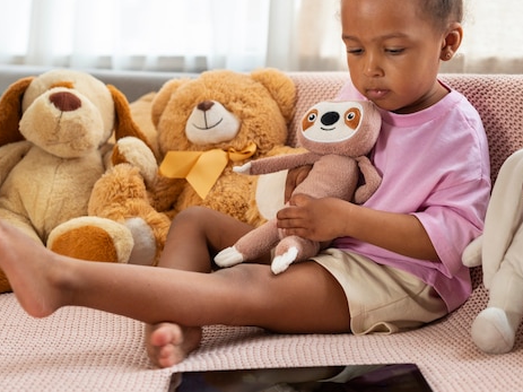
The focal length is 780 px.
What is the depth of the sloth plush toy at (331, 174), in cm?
119.4
